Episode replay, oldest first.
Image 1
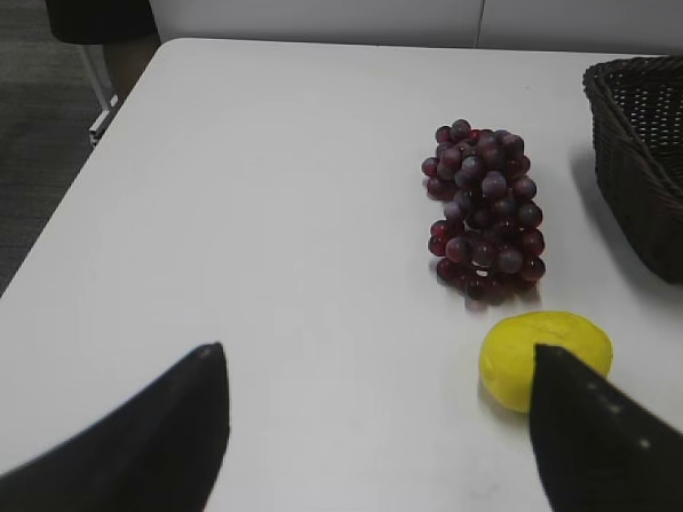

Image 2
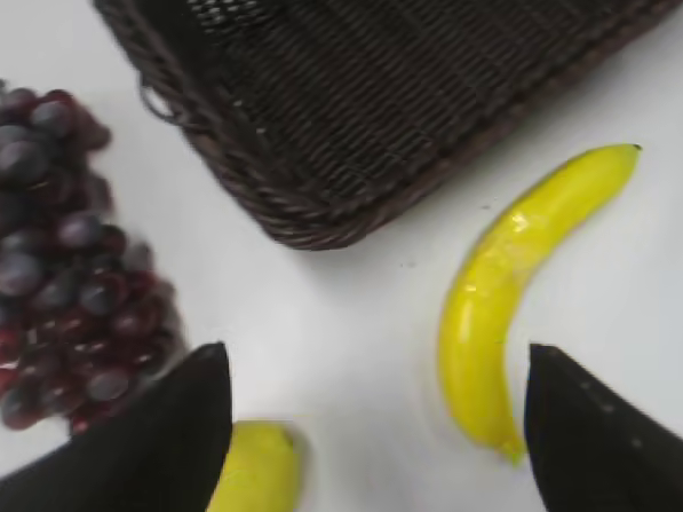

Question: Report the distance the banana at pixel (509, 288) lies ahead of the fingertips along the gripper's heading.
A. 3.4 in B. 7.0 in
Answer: B

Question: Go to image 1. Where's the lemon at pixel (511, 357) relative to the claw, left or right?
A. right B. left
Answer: A

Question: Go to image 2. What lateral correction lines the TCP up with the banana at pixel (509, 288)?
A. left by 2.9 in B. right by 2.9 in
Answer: B

